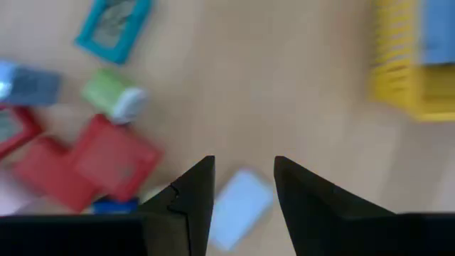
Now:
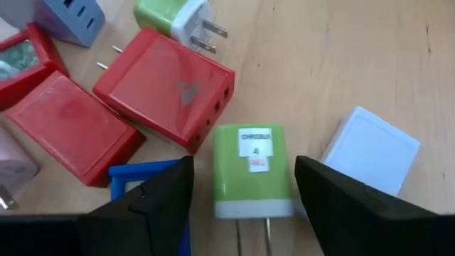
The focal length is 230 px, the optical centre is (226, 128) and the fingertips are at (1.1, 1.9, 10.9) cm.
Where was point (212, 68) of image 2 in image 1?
[144, 153]
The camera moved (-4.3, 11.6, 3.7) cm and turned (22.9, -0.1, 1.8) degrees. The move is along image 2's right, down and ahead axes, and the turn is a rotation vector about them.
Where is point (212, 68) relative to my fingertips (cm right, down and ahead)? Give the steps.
Same point in image 1: (144, 153)
Lens distortion: small
Without the rotation = (144, 153) rotated by (-22.9, 0.1, -1.8) degrees = (136, 259)
Disparity in y = 259 - 68 = 191 px
Pixels from centre = 259 - 128 = 131 px
Depth = (focal length * move down - pixels from centre * move ahead) / disparity = (230 * 11.6 - 131 * 3.7) / 191 = (2668 - 484.7) / 191 = 2183.3 / 191 = 11.4 cm
Right of the camera = (x - centre x) * depth / focal length = (212 - 226) * 11.4 / 230 = -0.7 cm
Down from the camera = (y - centre y) * depth / focal length = (68 - 128) * 11.4 / 230 = -3.0 cm
Offset = (right, down, depth) - fingertips = (-0.7, -3.0, 11.4) - (1.1, 1.9, 10.9) = (-1.8, -4.9, 0.5) cm
Would the fingertips close on that exact spot? no
